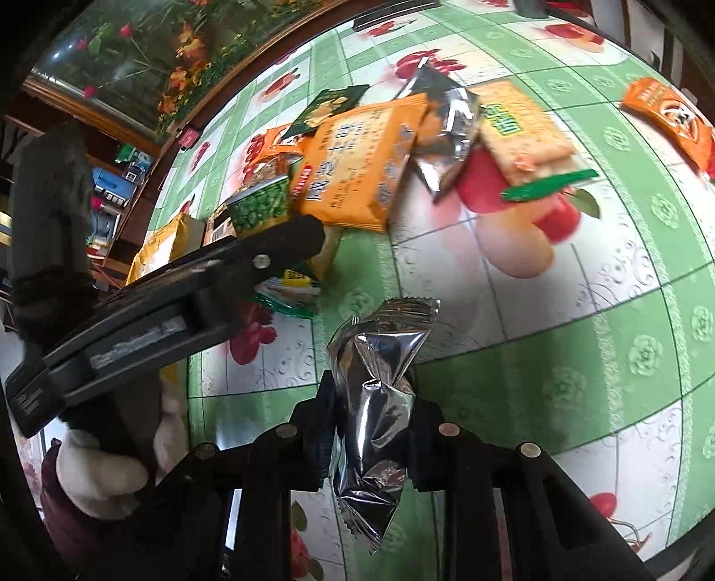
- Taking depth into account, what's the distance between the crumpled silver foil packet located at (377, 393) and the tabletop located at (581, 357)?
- Just about 9.3 cm.
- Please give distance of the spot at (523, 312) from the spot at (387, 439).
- Around 8.2 cm, point to point.
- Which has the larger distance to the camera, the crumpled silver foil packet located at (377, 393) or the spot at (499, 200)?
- The more distant is the spot at (499, 200).
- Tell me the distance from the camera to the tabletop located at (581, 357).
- I'd say 9.4 cm.
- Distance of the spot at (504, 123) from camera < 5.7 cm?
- no
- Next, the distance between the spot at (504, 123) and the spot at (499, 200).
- It comes to 4.9 cm.
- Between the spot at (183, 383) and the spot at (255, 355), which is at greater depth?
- The spot at (183, 383) lies farther out.
